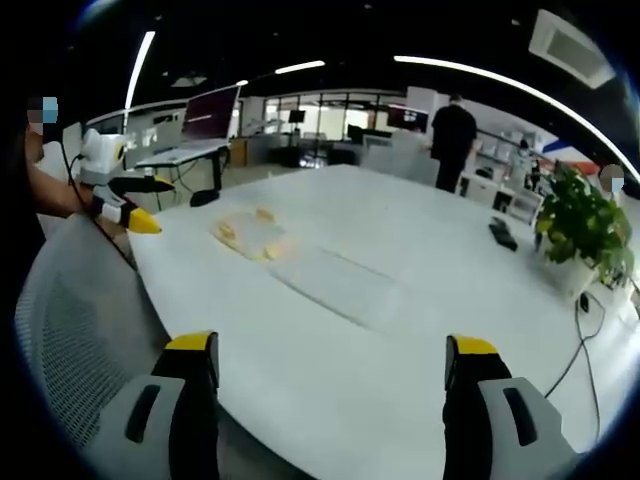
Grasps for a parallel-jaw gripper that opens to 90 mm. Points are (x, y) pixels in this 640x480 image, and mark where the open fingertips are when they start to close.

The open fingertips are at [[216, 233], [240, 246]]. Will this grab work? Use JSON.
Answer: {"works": true}

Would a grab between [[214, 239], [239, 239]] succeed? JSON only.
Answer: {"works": false, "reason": "slips"}

